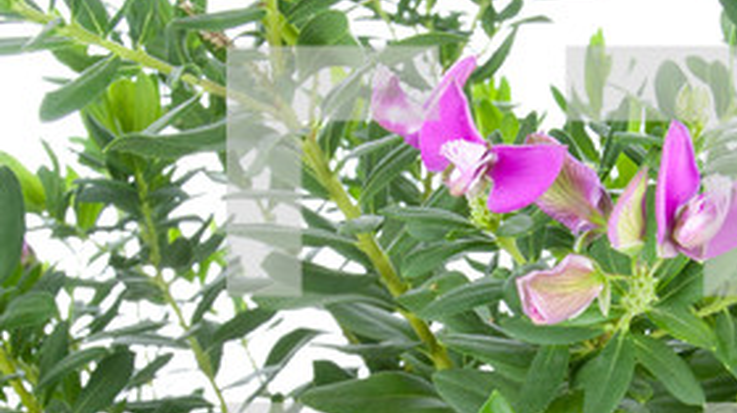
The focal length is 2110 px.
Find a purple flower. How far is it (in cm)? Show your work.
Location: (482, 156)
Edges: (427, 109), (543, 193)
Apparent size = √((543 − 427)² + (193 − 109)²) = 143 px
Actual size ≈ 2.4 cm
Distance = focal length × actual size ÷ apparent size = 2110 × 2.4 ÷ 143 = 35.4 cm
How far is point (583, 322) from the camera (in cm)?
33.5
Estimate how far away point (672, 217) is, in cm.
33.4
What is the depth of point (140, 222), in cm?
47.4
